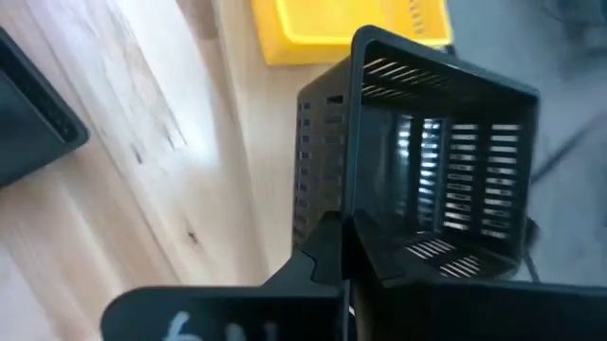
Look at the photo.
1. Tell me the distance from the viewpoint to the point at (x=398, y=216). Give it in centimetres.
About 19.5cm
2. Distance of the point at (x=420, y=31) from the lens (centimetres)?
About 26.9cm
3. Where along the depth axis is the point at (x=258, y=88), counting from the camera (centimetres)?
About 23.6cm
